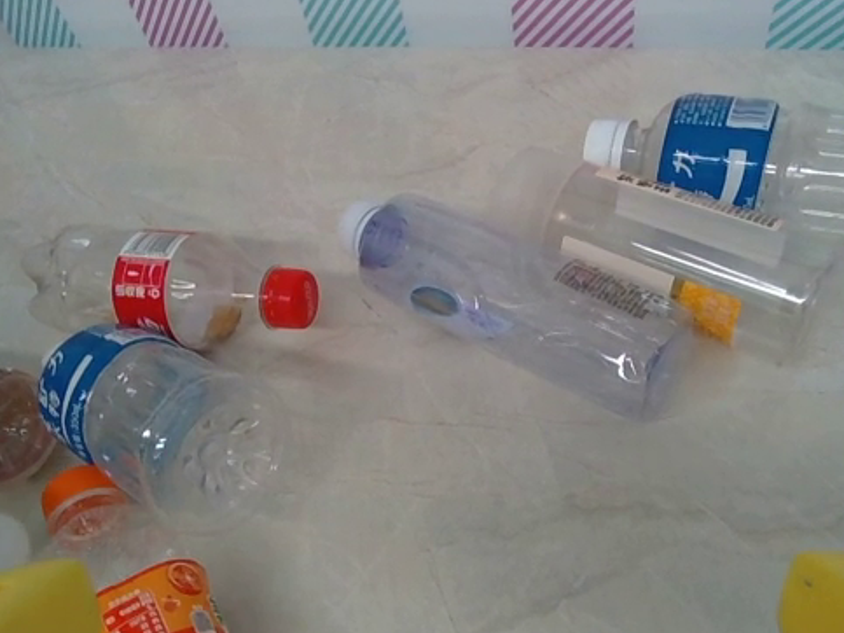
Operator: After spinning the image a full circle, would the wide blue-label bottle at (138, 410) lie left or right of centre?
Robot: left
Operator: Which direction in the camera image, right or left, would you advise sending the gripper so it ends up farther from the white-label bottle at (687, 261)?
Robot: left
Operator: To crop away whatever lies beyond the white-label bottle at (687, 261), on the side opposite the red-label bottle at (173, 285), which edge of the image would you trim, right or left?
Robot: right
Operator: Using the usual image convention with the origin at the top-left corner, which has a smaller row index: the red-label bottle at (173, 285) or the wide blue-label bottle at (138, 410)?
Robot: the red-label bottle
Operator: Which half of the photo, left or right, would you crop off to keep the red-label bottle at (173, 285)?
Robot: right
